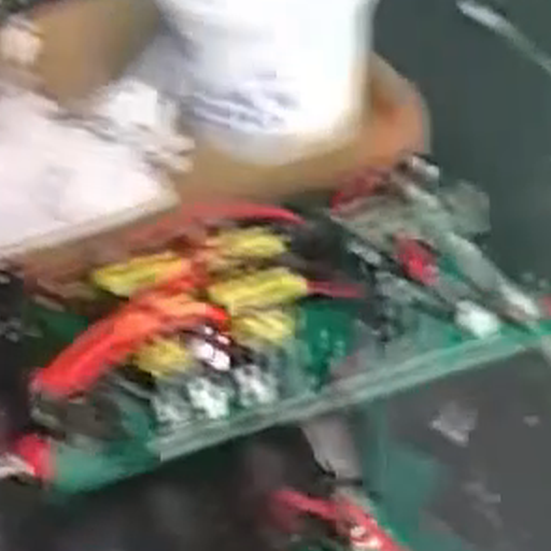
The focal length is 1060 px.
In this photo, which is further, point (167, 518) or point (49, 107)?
point (49, 107)

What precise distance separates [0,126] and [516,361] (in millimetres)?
371

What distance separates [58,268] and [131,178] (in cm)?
10.6

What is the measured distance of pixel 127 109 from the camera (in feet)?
2.210

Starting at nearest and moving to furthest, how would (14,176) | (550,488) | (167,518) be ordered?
(167,518) → (550,488) → (14,176)

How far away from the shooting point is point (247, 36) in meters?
0.566

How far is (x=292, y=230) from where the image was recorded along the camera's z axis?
0.564 metres

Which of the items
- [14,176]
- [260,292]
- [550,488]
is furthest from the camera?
[14,176]

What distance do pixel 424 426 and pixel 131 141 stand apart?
27.6 centimetres

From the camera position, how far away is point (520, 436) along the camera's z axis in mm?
477

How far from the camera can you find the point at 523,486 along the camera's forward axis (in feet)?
1.521

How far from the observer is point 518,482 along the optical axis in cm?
46.6

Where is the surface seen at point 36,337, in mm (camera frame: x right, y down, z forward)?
(-109, 28, 492)

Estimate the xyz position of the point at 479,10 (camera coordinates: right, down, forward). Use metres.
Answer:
(0.153, -0.199, 0.775)

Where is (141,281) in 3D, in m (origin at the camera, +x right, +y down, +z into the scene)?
(-0.065, 0.002, 0.512)

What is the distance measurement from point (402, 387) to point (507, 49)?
27.3 cm

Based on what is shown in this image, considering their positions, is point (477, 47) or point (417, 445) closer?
point (417, 445)

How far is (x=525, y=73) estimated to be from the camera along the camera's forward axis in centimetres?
66.8

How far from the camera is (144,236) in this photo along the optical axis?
55.0 cm

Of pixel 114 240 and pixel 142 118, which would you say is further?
pixel 142 118

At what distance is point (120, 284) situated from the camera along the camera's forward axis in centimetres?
51.2

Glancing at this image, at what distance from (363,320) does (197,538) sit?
152 millimetres

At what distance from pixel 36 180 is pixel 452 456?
0.970 ft
